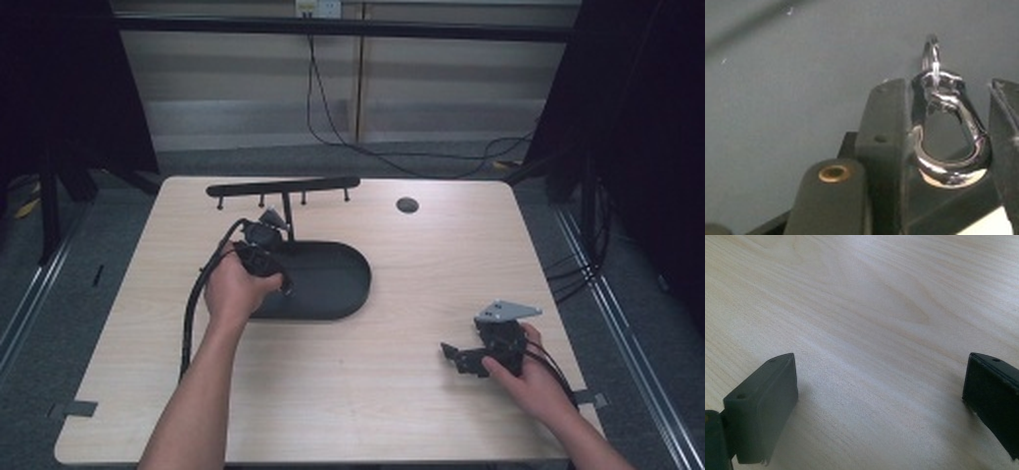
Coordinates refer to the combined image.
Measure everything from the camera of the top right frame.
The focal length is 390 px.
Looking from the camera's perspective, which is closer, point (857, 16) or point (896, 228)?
point (896, 228)

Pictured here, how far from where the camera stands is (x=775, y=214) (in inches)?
6.41

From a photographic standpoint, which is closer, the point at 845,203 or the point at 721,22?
the point at 845,203

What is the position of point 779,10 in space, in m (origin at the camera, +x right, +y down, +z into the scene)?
(-0.033, -0.044, 0.160)

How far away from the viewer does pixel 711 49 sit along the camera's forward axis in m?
0.161

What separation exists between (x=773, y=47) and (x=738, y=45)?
0.046 feet

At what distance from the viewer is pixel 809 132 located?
161 mm

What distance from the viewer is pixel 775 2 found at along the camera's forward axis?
16.0 centimetres

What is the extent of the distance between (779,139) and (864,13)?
2.44 inches

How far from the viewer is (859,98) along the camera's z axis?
16.0cm

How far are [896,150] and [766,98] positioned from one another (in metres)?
0.096

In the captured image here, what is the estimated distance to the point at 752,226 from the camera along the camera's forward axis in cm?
16.3

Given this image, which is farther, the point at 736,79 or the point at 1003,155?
the point at 736,79

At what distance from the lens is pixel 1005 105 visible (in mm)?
91

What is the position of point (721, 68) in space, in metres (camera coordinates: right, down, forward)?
(-0.055, -0.020, 0.161)

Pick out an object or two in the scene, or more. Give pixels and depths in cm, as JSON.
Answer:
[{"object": "black oval tray", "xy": [755, 52], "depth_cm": 16.1}, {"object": "small silver snap clasp", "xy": [944, 141], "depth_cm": 16.0}]

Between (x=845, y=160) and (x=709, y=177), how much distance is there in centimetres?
10.3

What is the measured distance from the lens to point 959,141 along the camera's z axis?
15.9 centimetres
